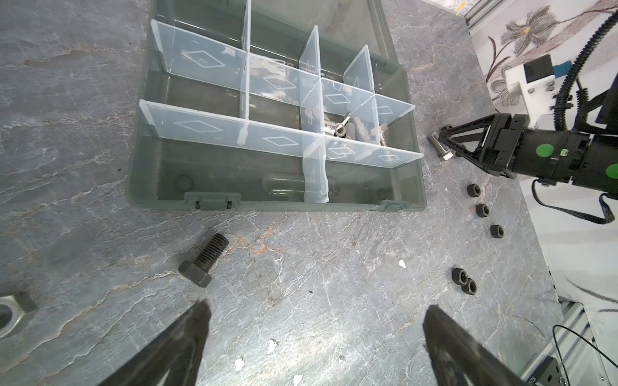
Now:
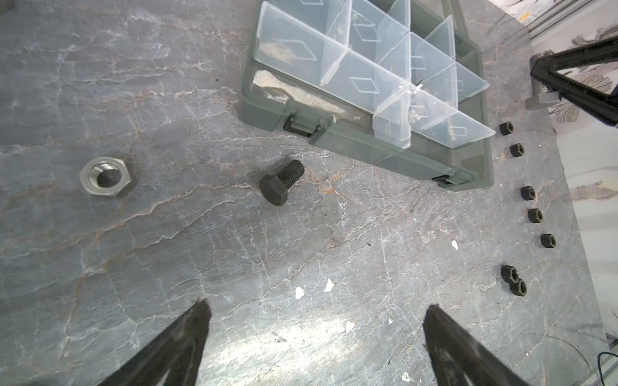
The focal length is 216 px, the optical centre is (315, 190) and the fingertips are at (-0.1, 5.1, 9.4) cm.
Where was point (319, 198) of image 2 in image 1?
[252, 260]
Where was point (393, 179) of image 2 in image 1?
[331, 217]
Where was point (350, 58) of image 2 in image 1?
[254, 127]
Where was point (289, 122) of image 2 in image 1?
[196, 207]
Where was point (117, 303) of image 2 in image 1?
out of view
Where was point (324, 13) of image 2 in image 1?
[229, 73]
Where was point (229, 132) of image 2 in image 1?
[141, 222]
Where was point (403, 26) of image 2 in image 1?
[312, 74]
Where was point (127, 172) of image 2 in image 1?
[19, 306]
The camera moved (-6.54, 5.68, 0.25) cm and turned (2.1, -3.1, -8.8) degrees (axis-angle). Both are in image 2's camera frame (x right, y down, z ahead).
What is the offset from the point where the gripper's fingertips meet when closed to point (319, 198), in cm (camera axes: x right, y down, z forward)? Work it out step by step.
In image 1: (252, 260)
Lens distortion: small
Without the rotation = (252, 260) rotated by (-2.1, 3.1, 8.8) degrees = (253, 258)
Disparity in x = 253 - 319 = -66 px
Pixels from centre = 253 - 315 = -62 px
Depth = (focal length * move right - pixels from centre * move ahead) / disparity = (216 * (-6.54) - (-62) * 0.25) / (-66) = (-1412.64 - (-15.5)) / (-66) = -1397.14 / (-66) = 21.2 cm
Right of the camera = (x - centre x) * depth / focal length = (319 - 315) * 21.2 / 216 = 0.4 cm
Down from the camera = (y - centre y) * depth / focal length = (198 - 190) * 21.2 / 216 = 0.8 cm
From the fingertips = (right, down, depth) - fingertips = (0.4, 0.8, 21.2) - (-0.1, 5.1, 9.4) = (0.5, -4.3, 11.8) cm
Between the fingers? no
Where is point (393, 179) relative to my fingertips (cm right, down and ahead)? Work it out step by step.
In image 1: (331, 217)
Lens distortion: small
Without the rotation = (331, 217) rotated by (-2.1, 3.1, 8.8) degrees = (338, 228)
Disparity in x = 338 - 393 = -55 px
Pixels from centre = 338 - 315 = 23 px
Depth = (focal length * move right - pixels from centre * move ahead) / disparity = (216 * (-6.54) - 23 * 0.25) / (-55) = (-1412.64 - 5.75) / (-55) = -1418.39 / (-55) = 25.8 cm
Right of the camera: about 9.2 cm
Down from the camera: about -1.2 cm
From the fingertips = (right, down, depth) - fingertips = (9.2, -1.2, 25.8) - (-0.1, 5.1, 9.4) = (9.3, -6.3, 16.4) cm
Between the fingers? no
